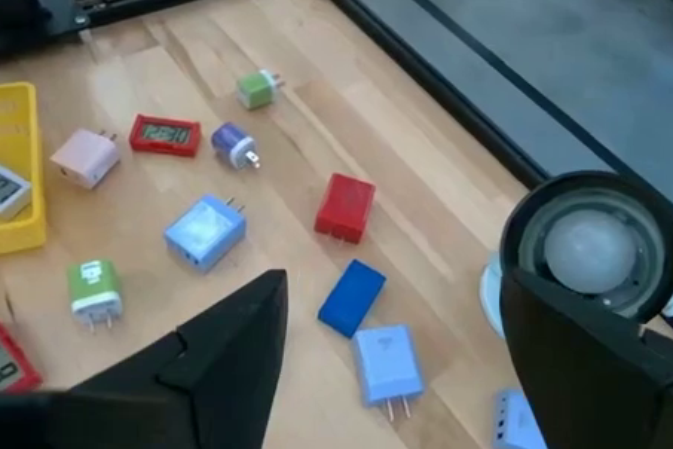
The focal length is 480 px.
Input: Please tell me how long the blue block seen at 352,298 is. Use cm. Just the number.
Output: 6.4
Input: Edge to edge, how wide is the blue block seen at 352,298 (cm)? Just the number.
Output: 3.6
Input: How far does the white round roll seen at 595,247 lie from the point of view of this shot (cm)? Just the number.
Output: 32.7
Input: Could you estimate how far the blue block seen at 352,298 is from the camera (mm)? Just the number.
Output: 416
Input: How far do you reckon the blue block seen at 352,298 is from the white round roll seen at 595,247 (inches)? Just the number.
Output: 7.6
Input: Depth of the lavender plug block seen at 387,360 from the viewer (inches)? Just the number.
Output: 15.0
